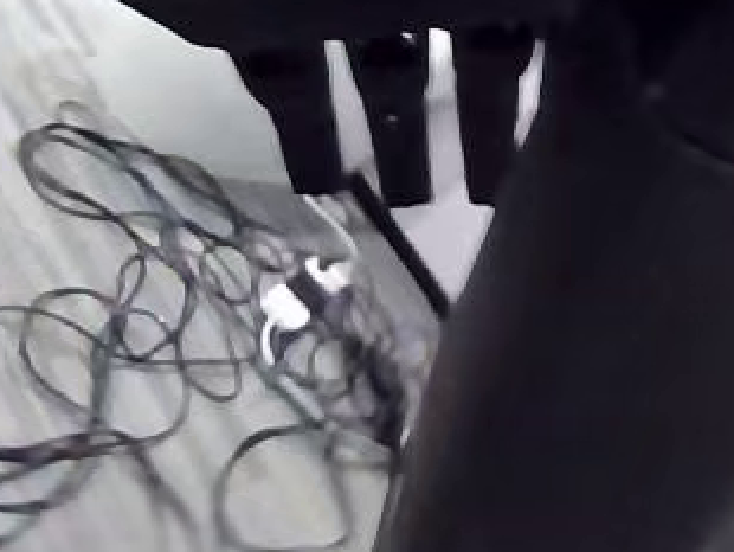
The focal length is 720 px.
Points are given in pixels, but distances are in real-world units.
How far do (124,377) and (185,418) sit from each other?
10.2 cm

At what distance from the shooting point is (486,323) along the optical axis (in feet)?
0.233

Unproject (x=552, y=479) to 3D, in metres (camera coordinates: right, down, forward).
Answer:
(0.018, 0.020, 0.070)

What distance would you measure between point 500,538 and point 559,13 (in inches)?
2.14

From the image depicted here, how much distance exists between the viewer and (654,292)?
2.24 inches

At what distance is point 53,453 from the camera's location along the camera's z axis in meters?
0.926

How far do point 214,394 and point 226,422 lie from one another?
50 mm

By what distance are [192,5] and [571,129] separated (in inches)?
1.47

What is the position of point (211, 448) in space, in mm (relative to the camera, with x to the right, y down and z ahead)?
(-217, 248, 1093)

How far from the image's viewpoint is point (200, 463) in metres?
1.063

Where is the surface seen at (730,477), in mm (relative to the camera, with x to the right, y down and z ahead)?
(33, 19, 62)

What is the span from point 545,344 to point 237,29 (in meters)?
0.043

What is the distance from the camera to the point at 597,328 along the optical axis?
0.061 m

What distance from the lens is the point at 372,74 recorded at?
0.417 feet

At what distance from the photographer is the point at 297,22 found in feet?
0.238

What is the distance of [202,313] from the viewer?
49.40 inches

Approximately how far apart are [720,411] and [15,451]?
3.142ft

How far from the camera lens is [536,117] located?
0.216 feet
